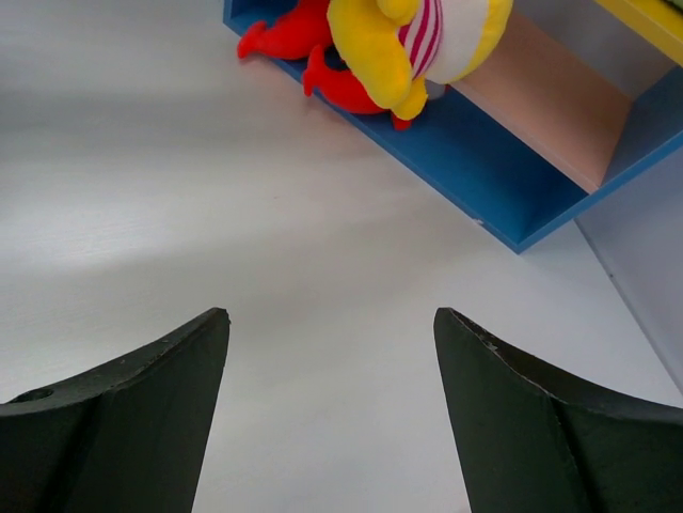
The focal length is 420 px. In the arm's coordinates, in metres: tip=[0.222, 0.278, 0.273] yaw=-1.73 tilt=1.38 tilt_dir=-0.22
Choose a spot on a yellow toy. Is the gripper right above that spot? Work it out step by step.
Yellow toy: at (395, 43)
Where the gripper would land: (240, 418)
Offset right in the picture ≈ 0.054 m
Offset up in the picture ≈ 0.224 m
Picture right, in the arm's axes = (cos(yaw), sin(yaw)) = (cos(-1.73), sin(-1.73)) = (-0.159, -0.987)
Picture up, in the arm's axes = (-sin(yaw), cos(yaw)) = (0.987, -0.159)
Move = offset right × picture right + offset up × picture up = 0.054 × (-0.159, -0.987) + 0.224 × (0.987, -0.159) = (0.213, -0.089) m
New position = tip + move = (0.222, 0.278) + (0.213, -0.089) = (0.435, 0.189) m
Length of the move = √(0.213² + (-0.089)²) = 0.231 m
Lined up (within 0.02 m)? 0.231 ≥ 0.02, so no
